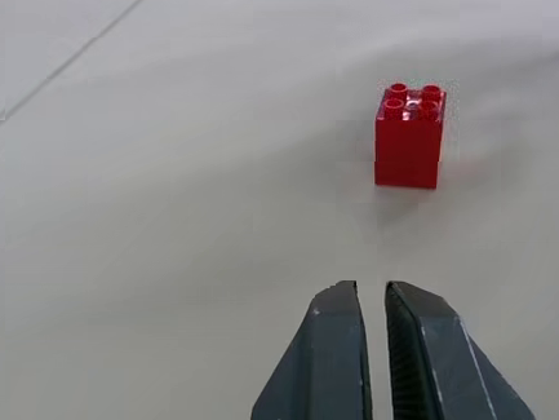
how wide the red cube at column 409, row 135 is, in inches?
1.3 in.

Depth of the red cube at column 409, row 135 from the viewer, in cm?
24.4 cm.

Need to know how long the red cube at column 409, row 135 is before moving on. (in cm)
5.0 cm.

